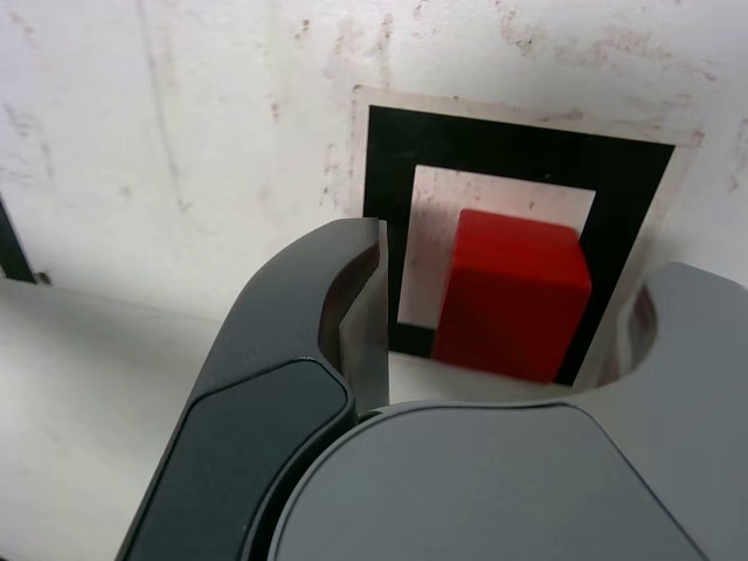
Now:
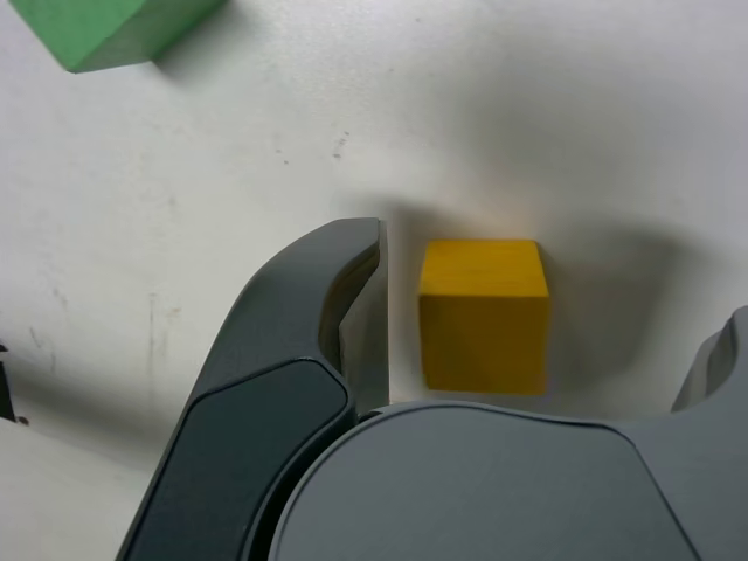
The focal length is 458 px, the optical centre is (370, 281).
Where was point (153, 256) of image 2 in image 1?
out of view
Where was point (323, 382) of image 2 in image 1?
on the gripper
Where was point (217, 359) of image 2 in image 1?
on the gripper
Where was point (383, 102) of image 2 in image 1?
out of view
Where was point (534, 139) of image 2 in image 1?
out of view
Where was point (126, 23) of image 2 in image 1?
out of view
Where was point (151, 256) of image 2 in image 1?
out of view
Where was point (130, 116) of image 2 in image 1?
out of view
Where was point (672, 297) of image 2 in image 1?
out of view
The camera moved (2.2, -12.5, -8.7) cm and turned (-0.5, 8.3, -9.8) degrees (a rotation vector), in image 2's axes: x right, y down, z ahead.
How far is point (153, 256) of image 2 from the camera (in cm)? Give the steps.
Same point in image 1: out of view, so can't triangulate
Depth ≈ 20.4 cm
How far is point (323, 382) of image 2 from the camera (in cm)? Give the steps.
Same point in image 1: it moves with the camera, so can't triangulate
Depth ≈ 7.1 cm
